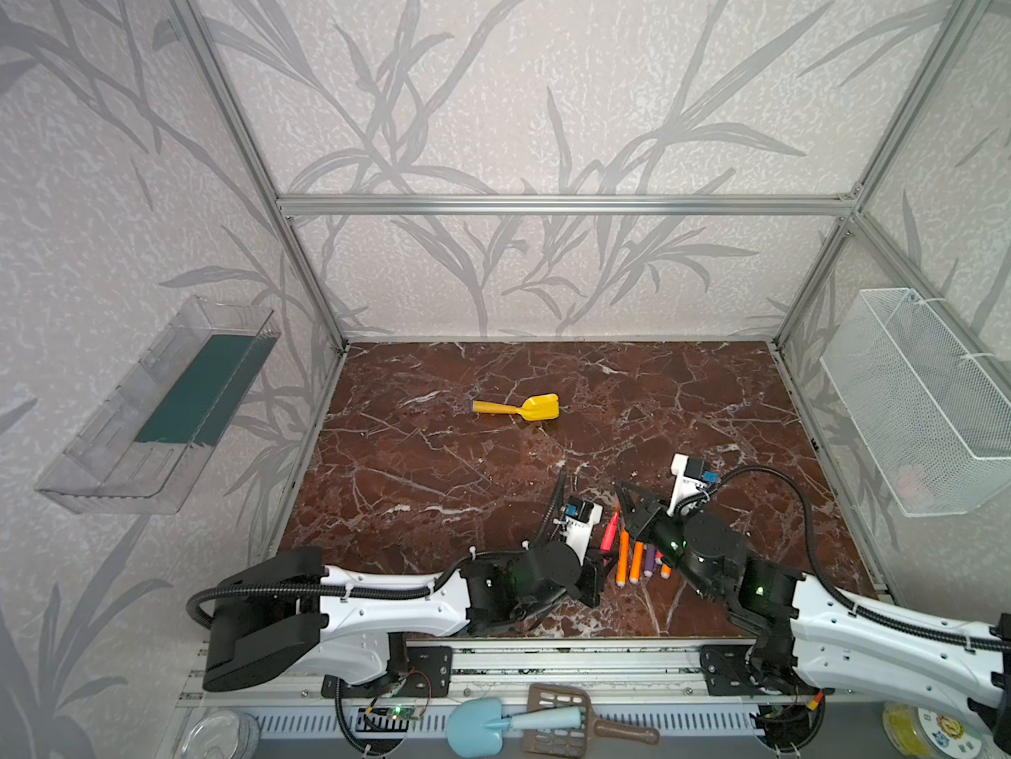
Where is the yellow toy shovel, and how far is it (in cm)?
(540, 407), 109.9 cm
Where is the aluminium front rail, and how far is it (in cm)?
(735, 670), 74.6 cm
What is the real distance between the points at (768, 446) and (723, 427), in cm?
9.9
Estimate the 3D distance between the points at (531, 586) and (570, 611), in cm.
29.4
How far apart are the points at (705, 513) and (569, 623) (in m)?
0.373
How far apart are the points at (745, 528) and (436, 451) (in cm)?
65.6
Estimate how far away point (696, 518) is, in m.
0.583
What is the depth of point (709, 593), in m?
0.611
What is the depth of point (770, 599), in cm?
56.3
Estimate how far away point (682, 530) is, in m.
0.647
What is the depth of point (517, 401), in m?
1.112
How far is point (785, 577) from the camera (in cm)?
57.4
